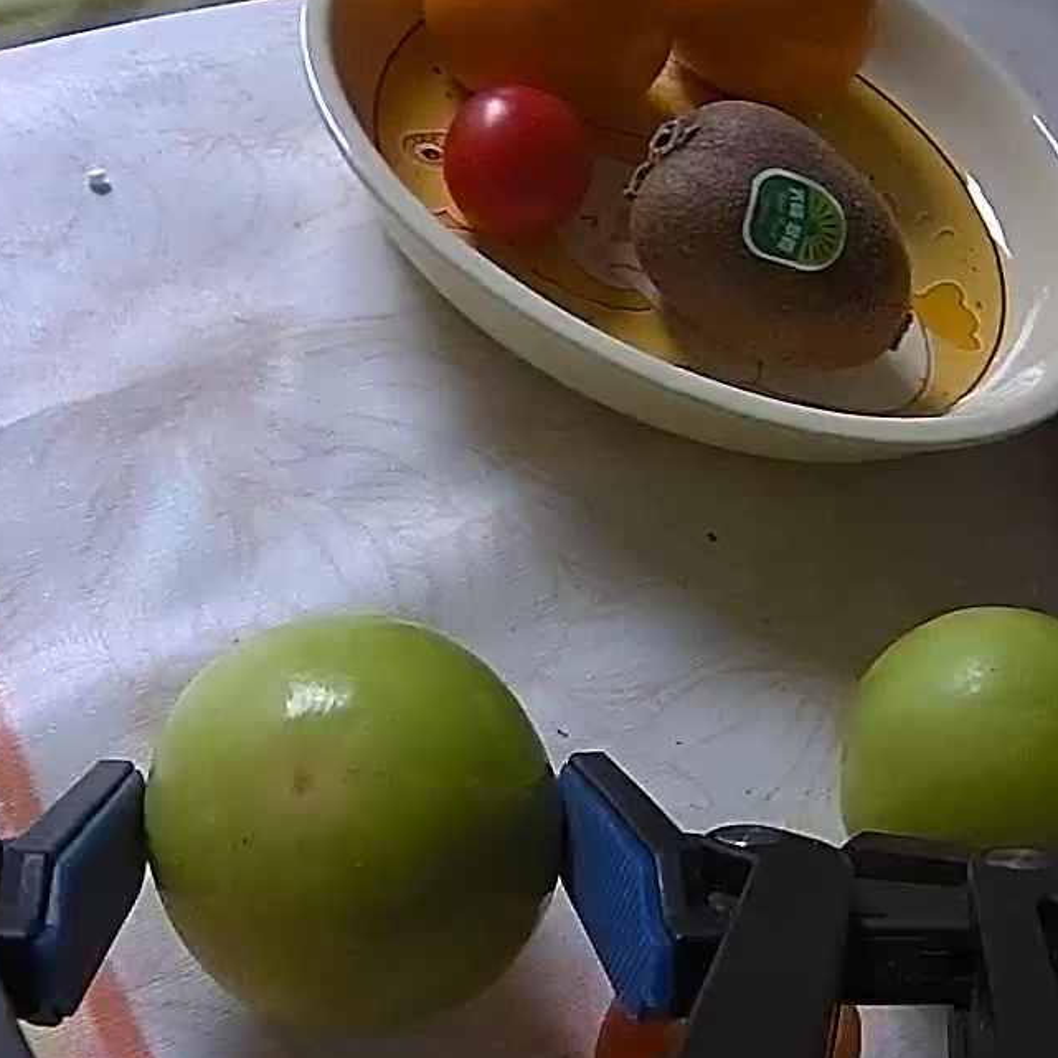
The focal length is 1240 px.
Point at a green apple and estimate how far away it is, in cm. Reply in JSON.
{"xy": [355, 817], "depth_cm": 12.3}
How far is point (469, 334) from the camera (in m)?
0.25
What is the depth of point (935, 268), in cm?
27.7
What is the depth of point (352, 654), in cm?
13.4
